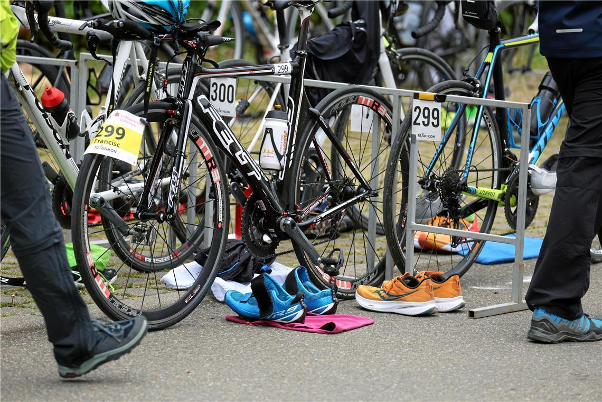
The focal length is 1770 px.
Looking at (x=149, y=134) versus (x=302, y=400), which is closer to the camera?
(x=302, y=400)

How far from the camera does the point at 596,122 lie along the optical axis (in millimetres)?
7496

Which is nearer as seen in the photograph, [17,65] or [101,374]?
[101,374]

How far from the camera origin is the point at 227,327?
7.95 m

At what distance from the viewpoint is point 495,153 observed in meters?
10.2

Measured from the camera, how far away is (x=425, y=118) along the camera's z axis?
900 centimetres

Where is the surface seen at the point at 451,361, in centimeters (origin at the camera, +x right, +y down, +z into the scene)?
(60, 64, 704)

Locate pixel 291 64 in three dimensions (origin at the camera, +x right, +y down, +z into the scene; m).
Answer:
(-0.05, -0.67, 8.69)

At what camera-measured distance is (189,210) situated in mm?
9945

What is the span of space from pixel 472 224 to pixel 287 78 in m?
2.59

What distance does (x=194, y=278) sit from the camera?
336 inches

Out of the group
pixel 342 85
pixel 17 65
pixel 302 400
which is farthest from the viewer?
pixel 342 85

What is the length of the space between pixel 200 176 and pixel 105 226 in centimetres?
94

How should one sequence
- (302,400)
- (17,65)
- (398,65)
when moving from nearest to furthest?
(302,400)
(17,65)
(398,65)

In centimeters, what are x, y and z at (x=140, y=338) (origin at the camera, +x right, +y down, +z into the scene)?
(-58, 50, 641)

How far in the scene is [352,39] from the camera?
12109 millimetres

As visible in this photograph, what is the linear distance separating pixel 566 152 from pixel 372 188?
87.4 inches

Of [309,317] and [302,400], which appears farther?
[309,317]

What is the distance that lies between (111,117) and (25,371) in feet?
4.13

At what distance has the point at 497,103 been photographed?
29.0 feet

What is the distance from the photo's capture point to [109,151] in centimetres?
705

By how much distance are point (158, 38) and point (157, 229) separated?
3.38 ft

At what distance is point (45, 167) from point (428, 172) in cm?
206
